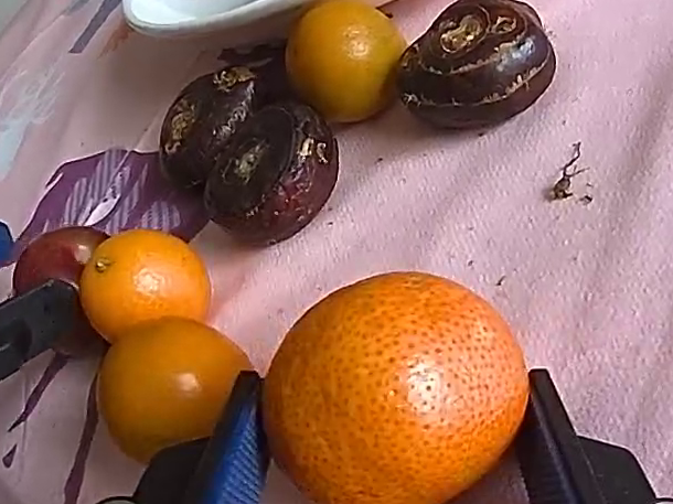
Question: Of two statements, 'the dark chestnut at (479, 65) is left of the centre' and 'the dark chestnut is right of the centre', which is false, the first or the second?
Answer: the first

Question: In the picture, is moving to the dark chestnut from the centre a move towards or away from the right edge?
Answer: towards

